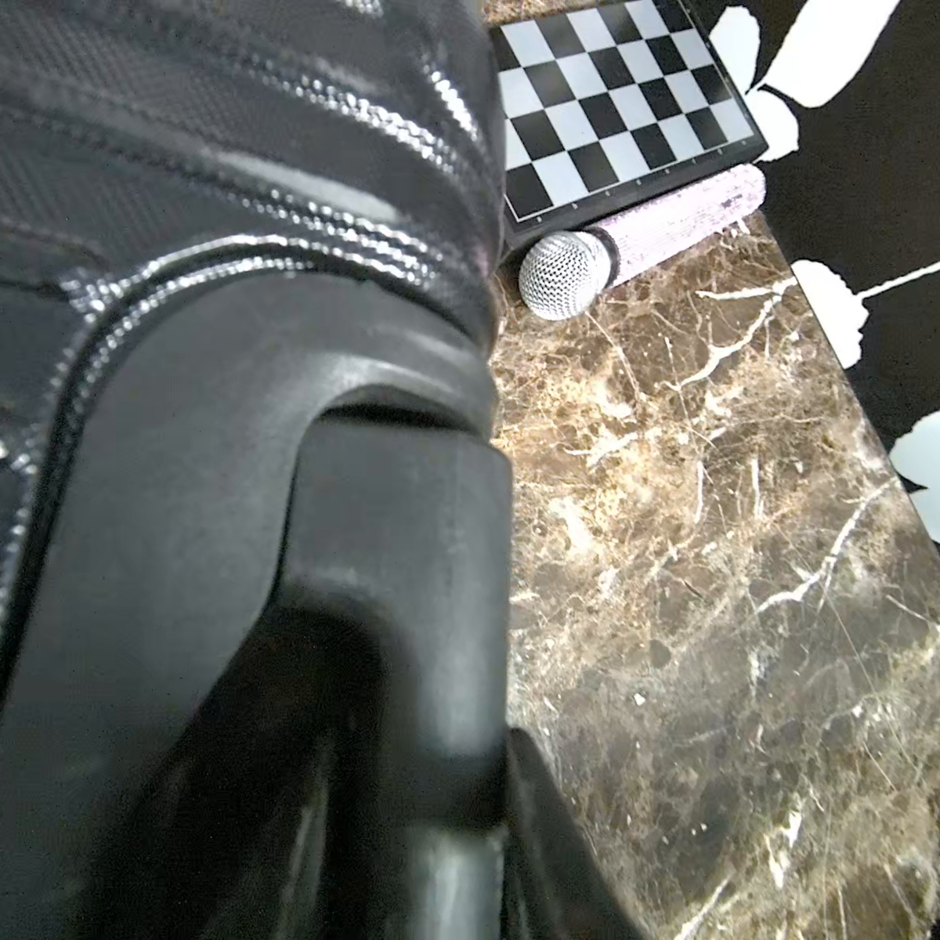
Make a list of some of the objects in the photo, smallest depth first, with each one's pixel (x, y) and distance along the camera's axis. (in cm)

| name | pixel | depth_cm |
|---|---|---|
| pink microphone | [562, 273] | 32.2 |
| checkered chessboard | [598, 100] | 37.3 |

